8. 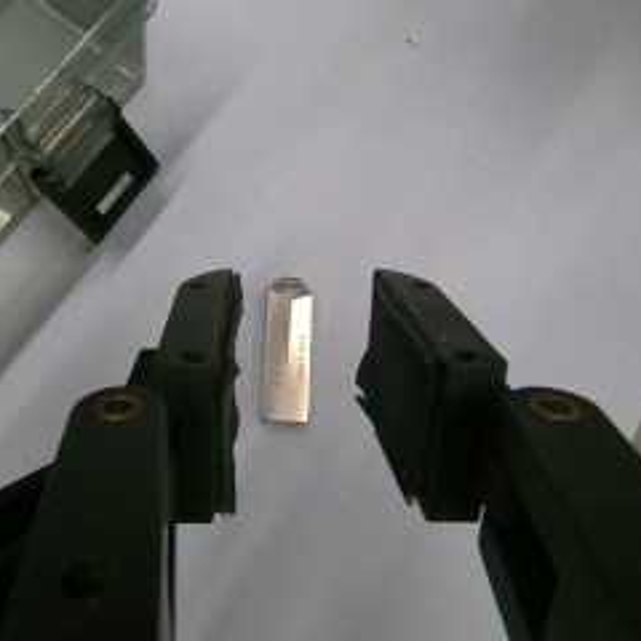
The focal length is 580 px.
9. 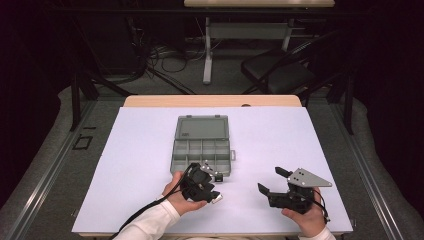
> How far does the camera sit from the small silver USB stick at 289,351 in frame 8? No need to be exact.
16 cm.
